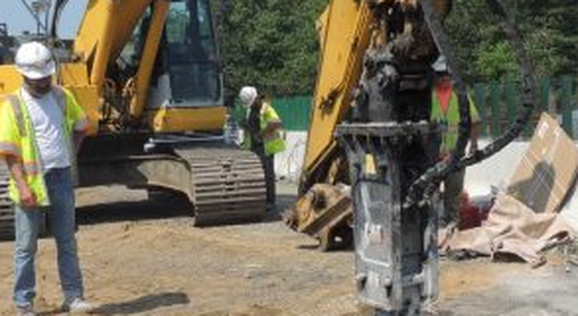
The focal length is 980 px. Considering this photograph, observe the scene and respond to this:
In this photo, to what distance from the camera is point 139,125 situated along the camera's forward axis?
1250 centimetres

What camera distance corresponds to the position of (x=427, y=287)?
4.52m

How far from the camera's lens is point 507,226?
8586mm

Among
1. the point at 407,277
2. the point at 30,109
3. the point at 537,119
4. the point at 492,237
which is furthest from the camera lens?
the point at 537,119

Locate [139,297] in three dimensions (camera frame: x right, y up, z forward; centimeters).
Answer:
(-117, -109, 778)

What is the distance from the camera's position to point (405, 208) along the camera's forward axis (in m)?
4.46

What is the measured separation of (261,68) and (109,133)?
4244 centimetres

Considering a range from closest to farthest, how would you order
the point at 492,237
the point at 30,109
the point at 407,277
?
the point at 407,277 → the point at 30,109 → the point at 492,237

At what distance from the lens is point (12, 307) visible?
24.6 feet

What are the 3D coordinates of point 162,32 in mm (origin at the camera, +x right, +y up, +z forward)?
(-1552, 1547, 12181)

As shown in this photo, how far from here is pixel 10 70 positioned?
40.4ft

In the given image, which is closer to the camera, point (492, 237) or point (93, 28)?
point (492, 237)

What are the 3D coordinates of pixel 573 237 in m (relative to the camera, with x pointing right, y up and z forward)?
(2.51, -0.71, 8.52)

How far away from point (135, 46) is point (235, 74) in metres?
42.0

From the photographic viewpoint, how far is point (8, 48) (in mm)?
13789

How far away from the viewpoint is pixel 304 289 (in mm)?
7595

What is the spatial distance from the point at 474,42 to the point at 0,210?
108 feet

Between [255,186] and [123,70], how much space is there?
2.40 meters

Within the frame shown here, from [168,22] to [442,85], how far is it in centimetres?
442

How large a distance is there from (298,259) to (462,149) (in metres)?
4.77

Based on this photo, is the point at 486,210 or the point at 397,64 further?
the point at 486,210

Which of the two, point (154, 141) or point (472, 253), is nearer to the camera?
point (472, 253)

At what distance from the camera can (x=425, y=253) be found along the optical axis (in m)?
4.55
